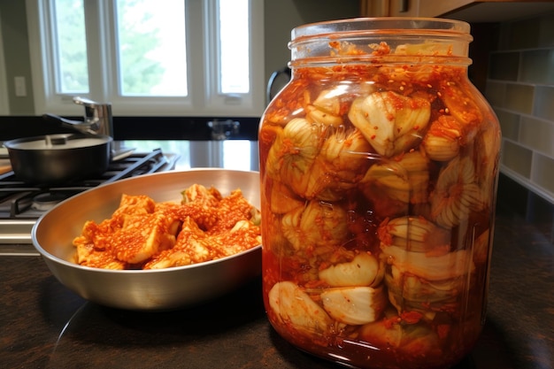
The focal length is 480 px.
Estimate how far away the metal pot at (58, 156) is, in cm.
91.0
